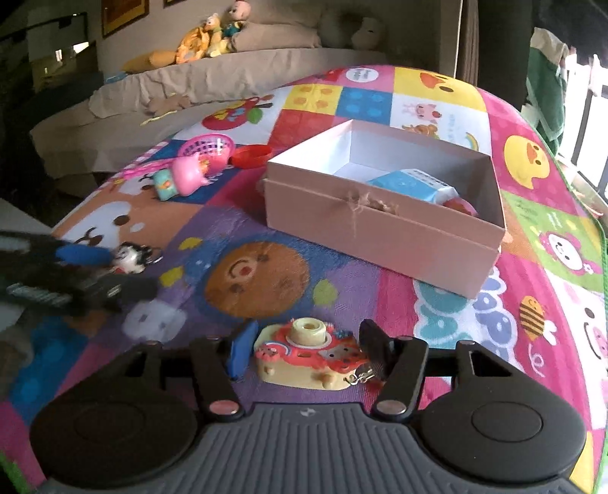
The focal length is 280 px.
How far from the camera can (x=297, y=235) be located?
0.825 feet

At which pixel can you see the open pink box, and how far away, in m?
[380, 228], 0.204 m

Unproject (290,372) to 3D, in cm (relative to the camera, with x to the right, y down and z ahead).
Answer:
(-0.7, 5.0, 11.5)

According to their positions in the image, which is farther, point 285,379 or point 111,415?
point 285,379

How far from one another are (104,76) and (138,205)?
258.3 centimetres

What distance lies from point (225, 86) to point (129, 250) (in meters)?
1.388

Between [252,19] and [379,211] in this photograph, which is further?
[252,19]

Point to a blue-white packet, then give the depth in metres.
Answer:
[410,184], 0.248 metres

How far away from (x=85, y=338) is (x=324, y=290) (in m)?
0.193

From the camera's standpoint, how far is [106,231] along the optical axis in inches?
10.36

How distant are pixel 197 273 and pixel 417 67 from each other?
118.6 cm

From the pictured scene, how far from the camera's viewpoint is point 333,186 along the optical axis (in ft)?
0.676

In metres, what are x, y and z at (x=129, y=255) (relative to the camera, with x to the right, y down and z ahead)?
(-0.145, -0.001, 0.199)

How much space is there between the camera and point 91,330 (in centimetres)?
16.8

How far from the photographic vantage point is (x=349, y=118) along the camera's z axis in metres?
0.454

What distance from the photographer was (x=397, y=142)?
1.105 feet

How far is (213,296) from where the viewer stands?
203mm

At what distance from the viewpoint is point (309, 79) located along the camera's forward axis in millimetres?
518

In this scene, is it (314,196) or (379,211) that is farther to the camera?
(314,196)
